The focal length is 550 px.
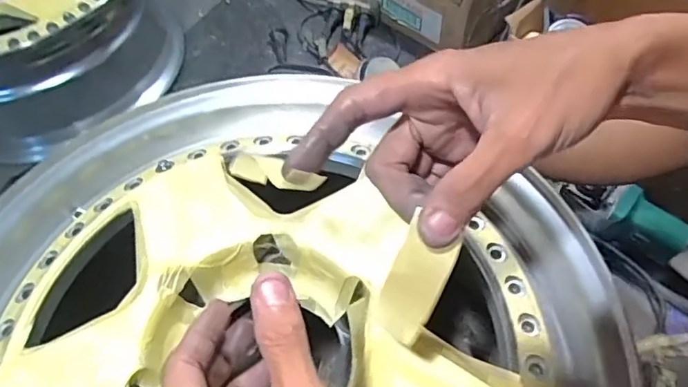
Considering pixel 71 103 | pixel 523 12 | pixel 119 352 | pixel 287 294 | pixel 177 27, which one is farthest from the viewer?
pixel 177 27

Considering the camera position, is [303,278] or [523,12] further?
[523,12]

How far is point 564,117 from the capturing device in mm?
244

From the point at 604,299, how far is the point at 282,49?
814 mm

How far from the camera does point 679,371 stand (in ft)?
2.158

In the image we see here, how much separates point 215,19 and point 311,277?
834 millimetres

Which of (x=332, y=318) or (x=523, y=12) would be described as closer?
(x=332, y=318)

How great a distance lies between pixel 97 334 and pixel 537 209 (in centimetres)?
32.0

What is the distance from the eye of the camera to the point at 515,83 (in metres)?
0.253

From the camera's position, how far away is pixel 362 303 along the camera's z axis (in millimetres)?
390

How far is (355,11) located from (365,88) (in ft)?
2.743

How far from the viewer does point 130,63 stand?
42.28 inches

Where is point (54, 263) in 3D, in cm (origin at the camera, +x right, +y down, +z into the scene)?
(-21.7, 5.3, 41.1)

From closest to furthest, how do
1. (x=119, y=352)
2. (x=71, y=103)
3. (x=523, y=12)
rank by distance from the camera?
(x=119, y=352)
(x=523, y=12)
(x=71, y=103)

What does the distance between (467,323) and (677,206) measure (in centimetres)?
36.4

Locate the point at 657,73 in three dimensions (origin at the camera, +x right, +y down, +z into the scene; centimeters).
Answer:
(15.4, -5.9, 26.9)

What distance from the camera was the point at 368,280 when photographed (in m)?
0.376

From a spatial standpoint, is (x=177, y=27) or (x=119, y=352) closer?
(x=119, y=352)

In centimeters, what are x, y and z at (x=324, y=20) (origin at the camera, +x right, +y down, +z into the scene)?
(-3.9, -33.9, 107.1)

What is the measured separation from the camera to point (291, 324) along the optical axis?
0.780 ft

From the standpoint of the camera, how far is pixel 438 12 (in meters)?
0.955

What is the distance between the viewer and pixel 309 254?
0.399 m

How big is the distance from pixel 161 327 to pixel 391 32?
84.6cm
